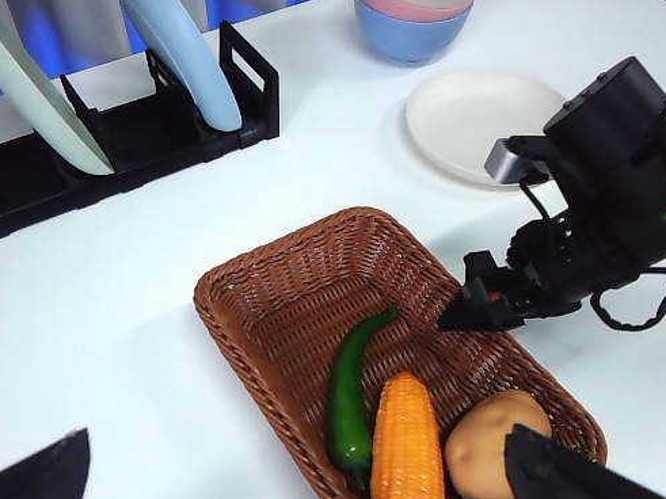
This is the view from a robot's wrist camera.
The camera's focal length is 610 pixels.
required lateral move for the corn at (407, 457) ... right
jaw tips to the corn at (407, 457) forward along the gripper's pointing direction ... 251 millimetres
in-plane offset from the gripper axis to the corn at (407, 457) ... 74 millimetres right, 164 millimetres down
